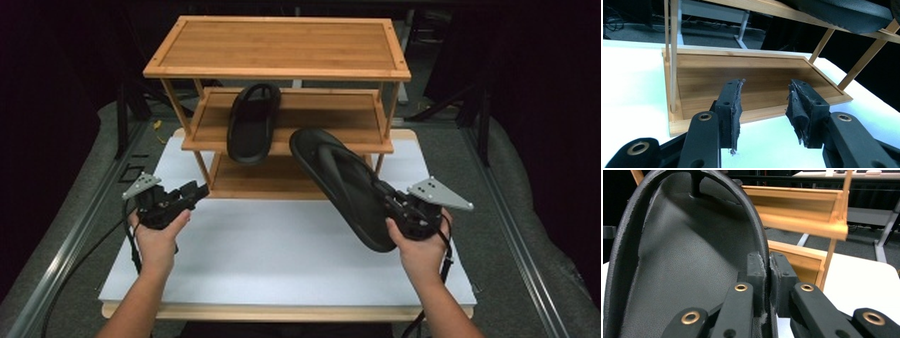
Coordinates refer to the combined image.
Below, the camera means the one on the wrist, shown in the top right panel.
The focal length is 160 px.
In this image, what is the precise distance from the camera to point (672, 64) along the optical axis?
185 millimetres

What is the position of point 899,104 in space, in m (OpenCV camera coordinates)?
(0.874, 0.119, 0.913)

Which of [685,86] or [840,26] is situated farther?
[685,86]

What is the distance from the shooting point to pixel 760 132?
10.55 inches

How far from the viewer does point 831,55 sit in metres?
1.280

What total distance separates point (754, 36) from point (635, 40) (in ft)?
5.032

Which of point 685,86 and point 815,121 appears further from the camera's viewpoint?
point 685,86

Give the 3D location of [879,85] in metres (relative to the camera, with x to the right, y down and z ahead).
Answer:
(0.819, 0.009, 0.989)

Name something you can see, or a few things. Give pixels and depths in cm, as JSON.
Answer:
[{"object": "bottom shelf", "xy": [758, 76], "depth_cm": 38.9}]

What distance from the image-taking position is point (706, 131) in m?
0.061

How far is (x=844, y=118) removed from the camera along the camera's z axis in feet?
0.230

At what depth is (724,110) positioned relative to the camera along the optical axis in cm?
7.5

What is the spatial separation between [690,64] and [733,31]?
2.096 metres

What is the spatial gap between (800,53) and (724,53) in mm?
353

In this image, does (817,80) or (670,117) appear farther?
(817,80)

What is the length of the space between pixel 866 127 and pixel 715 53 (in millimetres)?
420

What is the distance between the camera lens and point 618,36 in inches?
55.09

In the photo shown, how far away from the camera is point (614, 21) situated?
5.030ft
